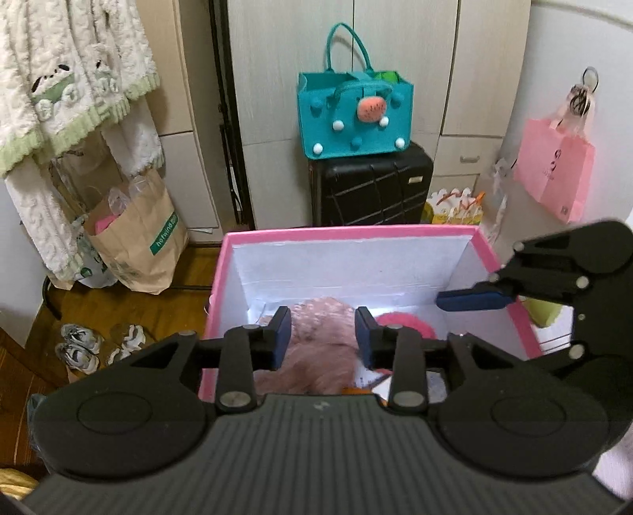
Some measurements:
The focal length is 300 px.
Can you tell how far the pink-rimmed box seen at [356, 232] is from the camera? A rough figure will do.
22cm
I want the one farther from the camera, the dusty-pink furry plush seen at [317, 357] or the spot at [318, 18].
the spot at [318, 18]
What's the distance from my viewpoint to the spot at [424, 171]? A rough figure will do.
82cm
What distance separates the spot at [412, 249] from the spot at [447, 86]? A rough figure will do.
90cm
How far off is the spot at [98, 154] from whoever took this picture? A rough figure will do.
83cm
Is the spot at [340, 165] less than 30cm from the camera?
no
